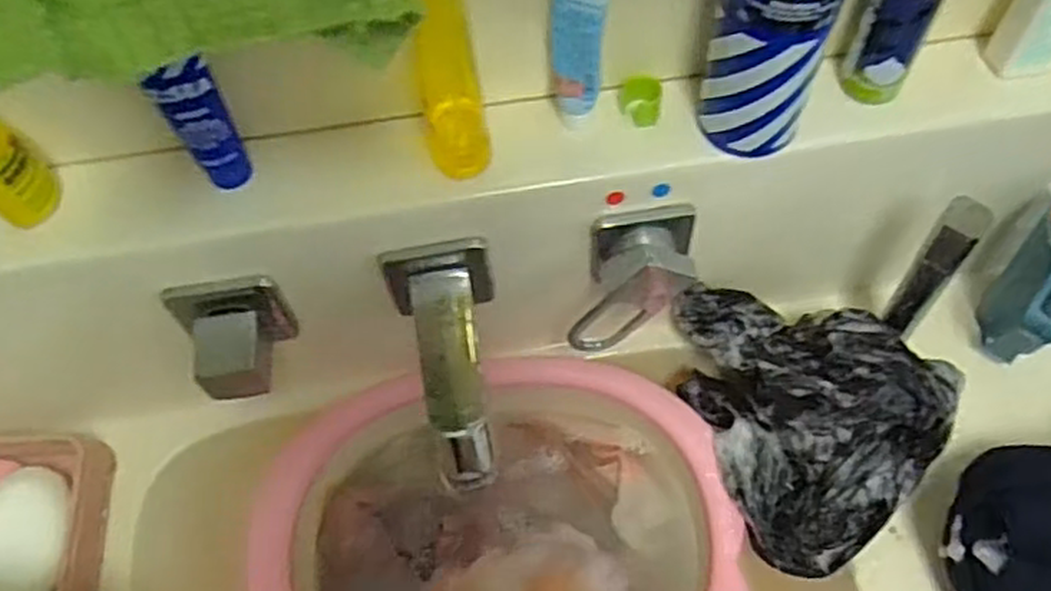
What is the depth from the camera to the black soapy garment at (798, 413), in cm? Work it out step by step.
Opposite edges: (818, 311), (818, 579)
Actual size across the line of sight: about 17.2 cm
Apparent size = 579 - 311 = 268 px
Focal length: about 810 px
Depth = focal length * actual size / apparent size = 810 * 17.2 / 268 = 52.0 cm
